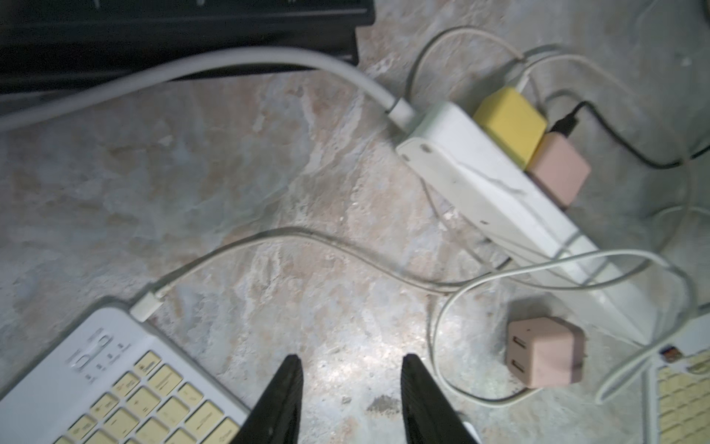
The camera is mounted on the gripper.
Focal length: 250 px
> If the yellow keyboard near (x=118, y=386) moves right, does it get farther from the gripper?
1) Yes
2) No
2) No
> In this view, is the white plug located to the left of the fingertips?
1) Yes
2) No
1) Yes
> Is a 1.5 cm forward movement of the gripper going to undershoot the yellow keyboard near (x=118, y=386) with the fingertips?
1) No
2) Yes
2) Yes
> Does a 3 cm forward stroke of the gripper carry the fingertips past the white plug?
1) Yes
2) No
2) No
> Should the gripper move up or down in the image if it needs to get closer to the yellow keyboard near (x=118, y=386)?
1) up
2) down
2) down
